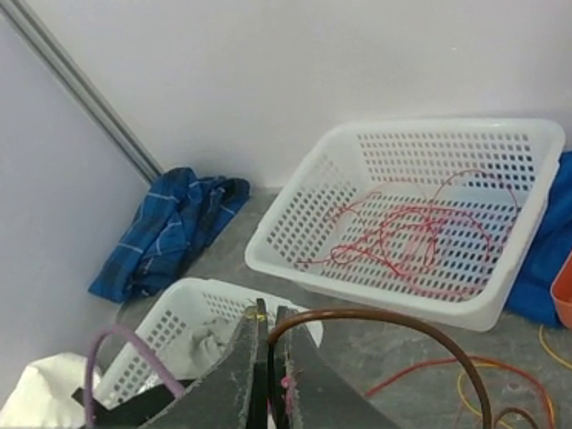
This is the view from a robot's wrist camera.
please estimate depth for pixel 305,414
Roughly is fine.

8 cm

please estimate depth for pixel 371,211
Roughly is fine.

87 cm

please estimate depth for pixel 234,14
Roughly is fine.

79 cm

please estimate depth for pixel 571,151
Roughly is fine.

76 cm

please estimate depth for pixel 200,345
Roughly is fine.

75 cm

